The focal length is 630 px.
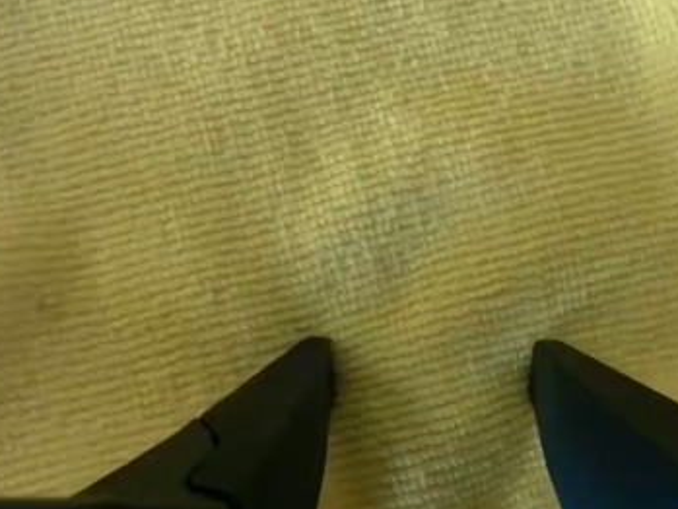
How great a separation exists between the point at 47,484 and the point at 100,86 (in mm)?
65

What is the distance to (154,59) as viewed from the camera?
0.357ft

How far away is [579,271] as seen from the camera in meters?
0.101

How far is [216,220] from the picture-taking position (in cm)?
10.5

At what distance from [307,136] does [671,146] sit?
6.3 centimetres

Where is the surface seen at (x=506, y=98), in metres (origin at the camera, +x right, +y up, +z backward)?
(0.029, 0.027, -0.107)

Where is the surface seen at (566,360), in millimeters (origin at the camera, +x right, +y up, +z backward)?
(35, -16, -93)

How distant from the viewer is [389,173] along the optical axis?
4.10 inches

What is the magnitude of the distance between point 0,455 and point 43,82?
2.41 inches

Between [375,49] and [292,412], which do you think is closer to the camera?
[292,412]

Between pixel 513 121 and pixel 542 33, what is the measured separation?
0.057 feet

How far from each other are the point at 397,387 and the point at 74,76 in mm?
75

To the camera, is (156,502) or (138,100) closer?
(156,502)

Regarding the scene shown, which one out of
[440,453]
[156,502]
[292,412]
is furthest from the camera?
[440,453]

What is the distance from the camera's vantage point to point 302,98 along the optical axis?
0.352ft

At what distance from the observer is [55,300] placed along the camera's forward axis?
0.343 ft

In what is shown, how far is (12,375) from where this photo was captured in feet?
0.339

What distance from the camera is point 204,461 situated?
0.065 meters

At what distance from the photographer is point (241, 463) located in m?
0.064

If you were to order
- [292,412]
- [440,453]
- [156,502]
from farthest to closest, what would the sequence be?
[440,453] > [292,412] > [156,502]

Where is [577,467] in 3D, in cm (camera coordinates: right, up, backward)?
(3.3, -2.9, -8.4)

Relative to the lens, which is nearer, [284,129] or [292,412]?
[292,412]

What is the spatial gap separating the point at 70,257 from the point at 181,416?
0.104ft
